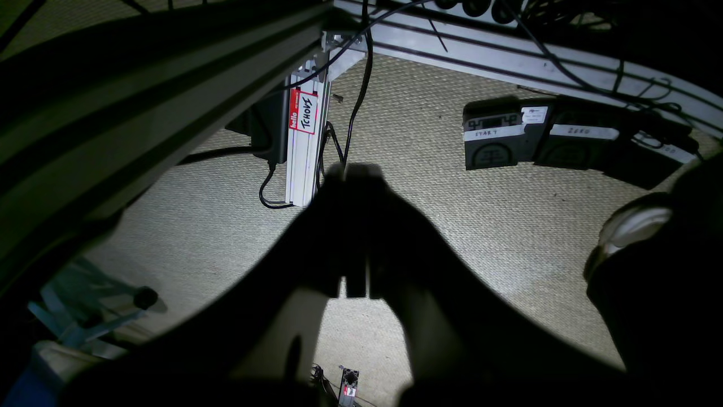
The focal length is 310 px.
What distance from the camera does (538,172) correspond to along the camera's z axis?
0.706m
